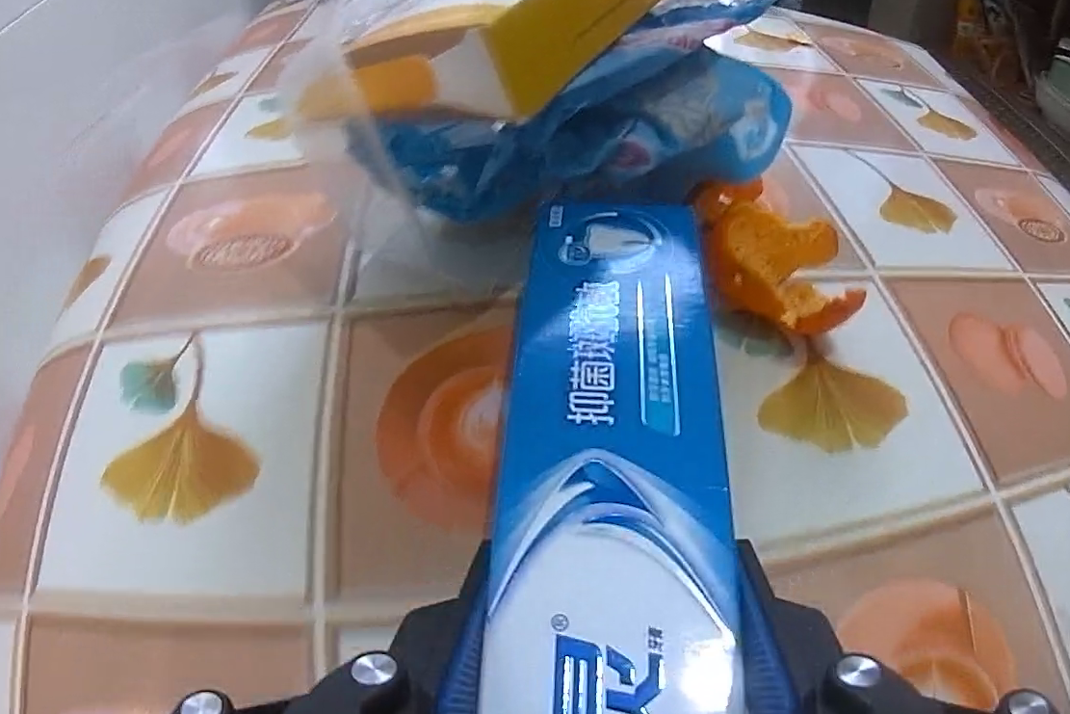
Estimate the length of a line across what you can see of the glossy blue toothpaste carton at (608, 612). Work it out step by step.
True size ≈ 4.5 cm
Edges: (485, 612), (737, 612)
Apparent size = 737 − 485 = 252 px
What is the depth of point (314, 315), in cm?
18.0
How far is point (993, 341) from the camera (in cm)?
20.0
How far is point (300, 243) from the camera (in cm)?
19.9
